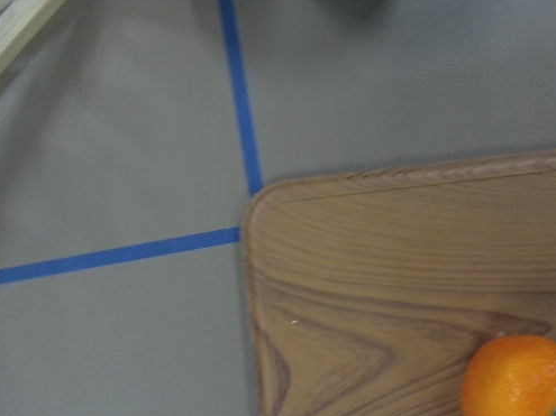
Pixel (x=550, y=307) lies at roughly 33 cm from the camera.
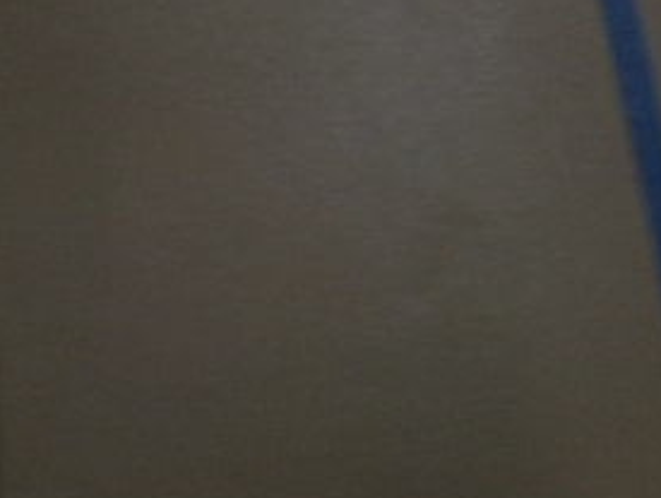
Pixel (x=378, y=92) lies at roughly 33 cm from the camera.
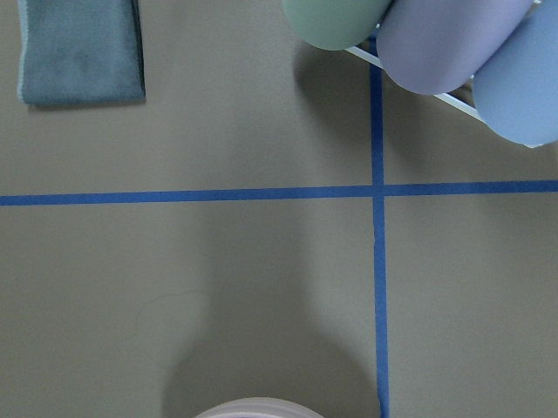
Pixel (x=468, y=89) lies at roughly 34 cm from the camera.
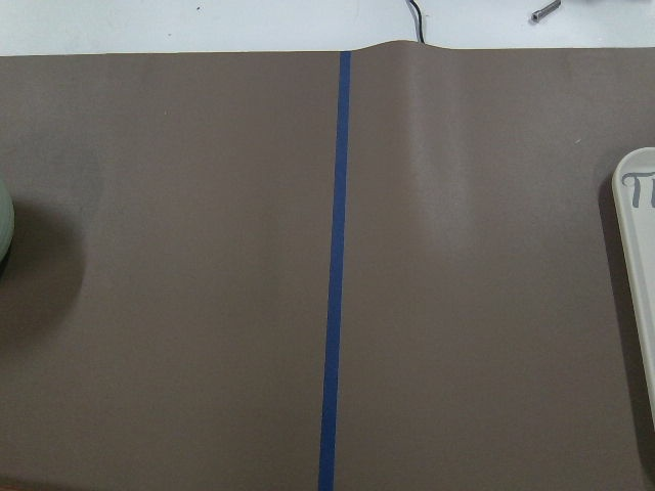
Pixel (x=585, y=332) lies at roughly 34 cm from the camera.
